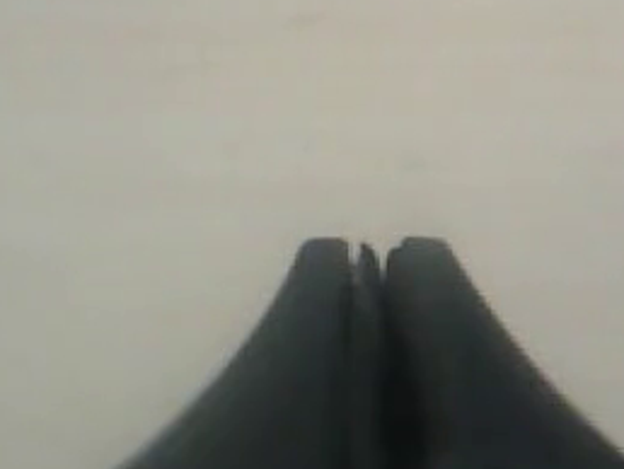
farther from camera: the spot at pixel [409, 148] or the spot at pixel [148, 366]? spot at pixel [409, 148]
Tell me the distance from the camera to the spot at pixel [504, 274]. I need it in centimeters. 41.3
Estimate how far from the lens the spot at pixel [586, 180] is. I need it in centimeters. 45.2
